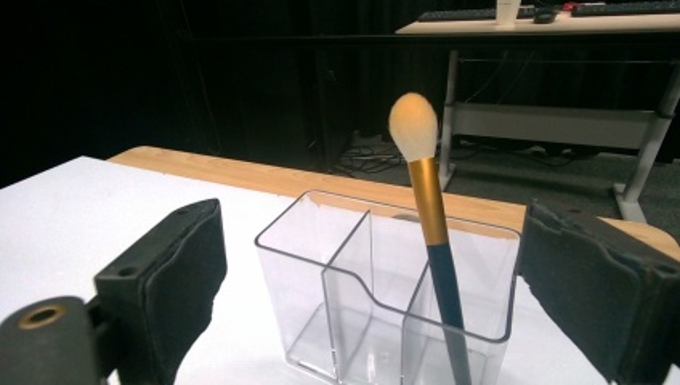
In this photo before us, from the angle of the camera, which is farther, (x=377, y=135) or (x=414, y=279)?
(x=377, y=135)

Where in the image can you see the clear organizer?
(337, 320)

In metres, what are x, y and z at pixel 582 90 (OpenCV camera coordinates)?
(1.104, -0.466, 1.559)

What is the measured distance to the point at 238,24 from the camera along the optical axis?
4.765ft

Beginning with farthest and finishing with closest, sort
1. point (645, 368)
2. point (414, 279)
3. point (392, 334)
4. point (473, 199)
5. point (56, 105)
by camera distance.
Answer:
point (56, 105) > point (473, 199) > point (414, 279) > point (392, 334) > point (645, 368)

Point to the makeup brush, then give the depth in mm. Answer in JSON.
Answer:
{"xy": [432, 233], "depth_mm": 181}

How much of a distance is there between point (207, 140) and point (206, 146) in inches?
1.16

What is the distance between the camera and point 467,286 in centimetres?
19.7

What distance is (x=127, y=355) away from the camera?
6.1 cm

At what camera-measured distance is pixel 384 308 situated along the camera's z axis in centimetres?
16.0

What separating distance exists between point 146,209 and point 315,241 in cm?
28.8

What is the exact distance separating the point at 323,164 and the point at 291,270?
159.7 centimetres

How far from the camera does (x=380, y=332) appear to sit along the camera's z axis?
17.1 cm

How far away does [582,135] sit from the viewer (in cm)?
142.5

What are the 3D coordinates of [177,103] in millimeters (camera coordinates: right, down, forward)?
(-670, -375, 1439)

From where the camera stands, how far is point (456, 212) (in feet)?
1.27

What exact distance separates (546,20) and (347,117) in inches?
42.85

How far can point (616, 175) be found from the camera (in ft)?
5.42

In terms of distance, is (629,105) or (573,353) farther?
(629,105)
